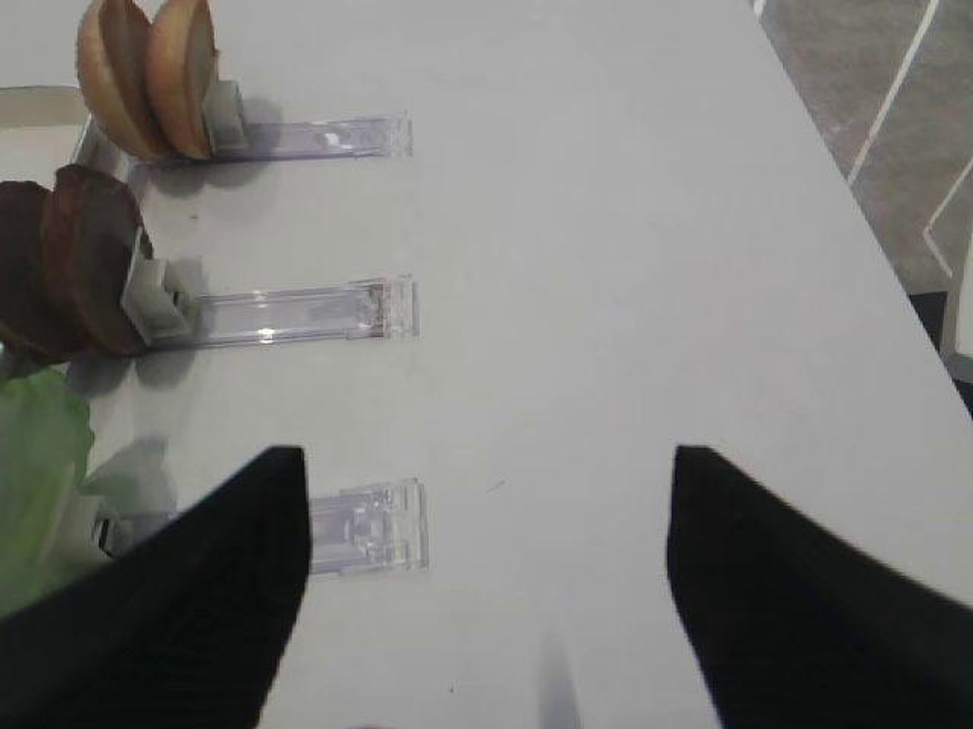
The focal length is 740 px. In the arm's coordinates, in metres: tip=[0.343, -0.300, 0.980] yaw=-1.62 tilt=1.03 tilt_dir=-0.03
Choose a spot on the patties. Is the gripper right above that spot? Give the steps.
Patties: pixel (76, 266)
Going straight down, the gripper lands at: (495, 720)
Offset right in the image ≈ -0.161 m
Offset up in the image ≈ 0.144 m
Image right, in the arm's axes = (cos(yaw), sin(yaw)) = (cos(-1.62), sin(-1.62)) = (-0.049, -0.999)
Image up, in the arm's axes = (-sin(yaw), cos(yaw)) = (0.999, -0.049)
Move = offset right * image right + offset up * image up = -0.161 * (-0.049, -0.999) + 0.144 * (0.999, -0.049) = (0.152, 0.154) m
Goal = tip + move = (0.343, -0.300) + (0.152, 0.154) = (0.495, -0.146) m
Length of the move = sqrt(0.152^2 + 0.154^2) = 0.216 m
Lined up (within 0.02 m)? 0.216 >= 0.02, so no
